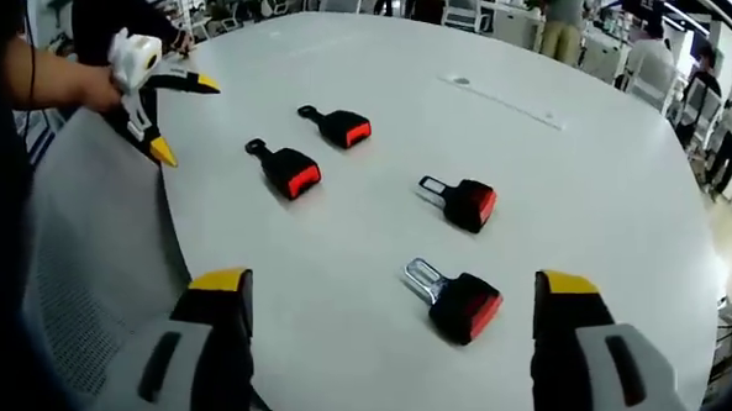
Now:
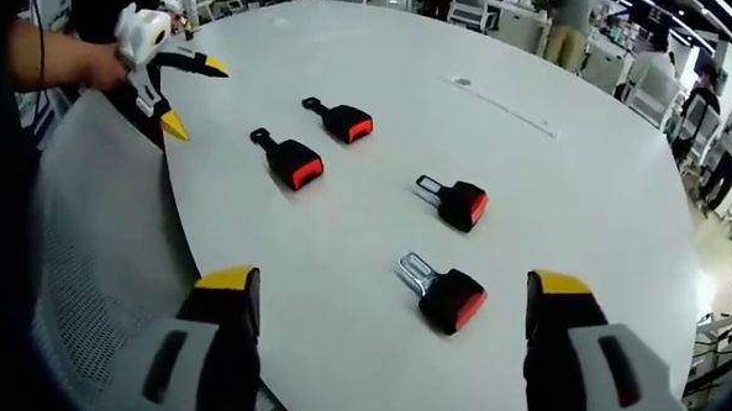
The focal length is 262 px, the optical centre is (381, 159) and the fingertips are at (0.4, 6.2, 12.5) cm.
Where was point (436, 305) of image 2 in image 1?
[448, 313]
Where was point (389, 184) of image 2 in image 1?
[390, 187]
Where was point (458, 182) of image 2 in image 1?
[463, 180]
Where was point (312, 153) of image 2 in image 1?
[309, 160]
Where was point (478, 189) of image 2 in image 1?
[485, 186]
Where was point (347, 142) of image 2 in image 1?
[345, 147]
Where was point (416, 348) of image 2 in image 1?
[427, 359]
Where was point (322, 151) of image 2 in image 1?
[319, 157]
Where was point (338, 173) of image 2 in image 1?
[337, 179]
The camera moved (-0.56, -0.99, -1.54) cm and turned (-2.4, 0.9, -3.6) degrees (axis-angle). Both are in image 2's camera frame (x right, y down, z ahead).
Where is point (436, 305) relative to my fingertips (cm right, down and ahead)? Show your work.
In image 1: (448, 313)
Lens distortion: too large to triangulate
Depth by eye ≈ 18.9 cm
Right of the camera ≈ 4.6 cm
Down from the camera ≈ 12.2 cm
Offset = (right, down, depth) - fingertips = (4.6, 12.2, 18.9) - (0.4, 6.2, 12.5) = (4.2, 6.0, 6.4) cm
Would closing now pinch that exact spot? no
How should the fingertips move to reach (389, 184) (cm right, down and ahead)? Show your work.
In image 1: (390, 187)
Lens distortion: small
Without the rotation = (390, 187) rotated by (2.4, -0.9, 3.6) degrees = (384, 176)
Parallax in y = 176 - 184 = -8 px, too small to triangulate
Depth by eye ≈ 32.5 cm
Right of the camera = (x - centre x) · depth / focal length = (389 - 381) · 32.5 / 262 = 1.0 cm
Down from the camera = (y - centre y) · depth / focal length = (184 - 159) · 32.5 / 262 = 3.1 cm
Offset = (right, down, depth) - fingertips = (1.0, 3.1, 32.5) - (0.4, 6.2, 12.5) = (0.6, -3.1, 20.0) cm
Would closing now pinch that exact spot? no
